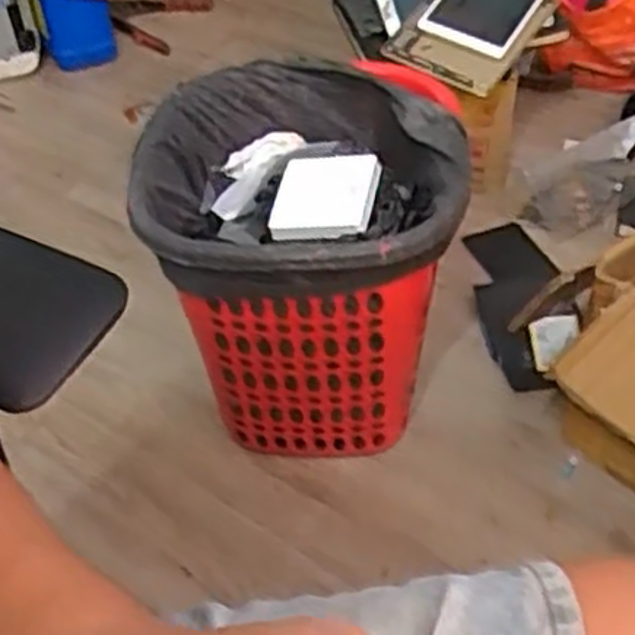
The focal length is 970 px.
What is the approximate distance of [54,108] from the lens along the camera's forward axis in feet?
5.693

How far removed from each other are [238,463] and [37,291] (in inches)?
29.46

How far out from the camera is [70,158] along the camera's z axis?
164.6 centimetres

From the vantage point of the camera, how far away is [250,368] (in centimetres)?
102.4

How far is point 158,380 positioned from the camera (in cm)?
126.4

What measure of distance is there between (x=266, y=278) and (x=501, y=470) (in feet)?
1.356

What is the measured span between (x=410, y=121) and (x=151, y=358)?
0.490m

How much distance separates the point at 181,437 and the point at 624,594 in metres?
0.828

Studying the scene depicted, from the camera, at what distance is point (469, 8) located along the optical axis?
1.377m

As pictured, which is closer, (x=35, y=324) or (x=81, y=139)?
(x=35, y=324)

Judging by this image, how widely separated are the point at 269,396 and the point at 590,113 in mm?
862

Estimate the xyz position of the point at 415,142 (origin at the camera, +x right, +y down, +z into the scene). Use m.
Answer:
(0.100, -0.181, 1.007)

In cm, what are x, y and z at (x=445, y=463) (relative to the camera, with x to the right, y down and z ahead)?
(15.2, 17.3, 115.2)

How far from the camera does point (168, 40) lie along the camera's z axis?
193.6 centimetres

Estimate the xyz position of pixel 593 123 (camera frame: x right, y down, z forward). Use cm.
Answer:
(45.1, -31.8, 160.9)

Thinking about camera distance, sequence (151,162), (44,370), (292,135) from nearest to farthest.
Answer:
(44,370), (151,162), (292,135)

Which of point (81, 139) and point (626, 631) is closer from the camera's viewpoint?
point (626, 631)

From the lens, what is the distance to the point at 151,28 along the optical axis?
197.6 cm

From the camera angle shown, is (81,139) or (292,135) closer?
(292,135)

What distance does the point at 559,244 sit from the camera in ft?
4.590

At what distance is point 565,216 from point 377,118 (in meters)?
0.485

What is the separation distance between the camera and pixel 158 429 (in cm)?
120.9

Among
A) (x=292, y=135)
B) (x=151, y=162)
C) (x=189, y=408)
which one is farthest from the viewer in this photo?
(x=189, y=408)
